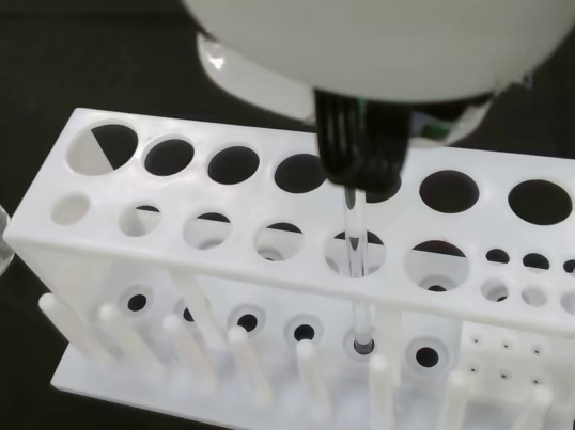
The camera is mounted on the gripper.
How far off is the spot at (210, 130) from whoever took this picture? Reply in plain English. In camera coordinates, the spot at (210, 130) has a depth of 27.8 cm.
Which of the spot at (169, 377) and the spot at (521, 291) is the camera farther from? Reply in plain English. Given the spot at (169, 377) and the spot at (521, 291), the farther one from the lens is the spot at (169, 377).
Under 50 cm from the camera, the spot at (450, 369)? yes
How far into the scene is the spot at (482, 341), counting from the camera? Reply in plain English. From the look of it, the spot at (482, 341) is 28.9 cm from the camera.
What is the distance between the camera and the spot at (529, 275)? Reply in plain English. Along the camera's viewing axis, the spot at (529, 275) is 22.4 cm out.
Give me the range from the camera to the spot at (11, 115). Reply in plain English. The spot at (11, 115) appears at a camera distance of 43.2 cm.
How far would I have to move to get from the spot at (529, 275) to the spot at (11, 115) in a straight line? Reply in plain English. The distance from the spot at (529, 275) to the spot at (11, 115) is 34.6 cm.
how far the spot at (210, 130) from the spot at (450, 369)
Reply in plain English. As the crow flies, the spot at (210, 130) to the spot at (450, 369) is 15.1 cm.
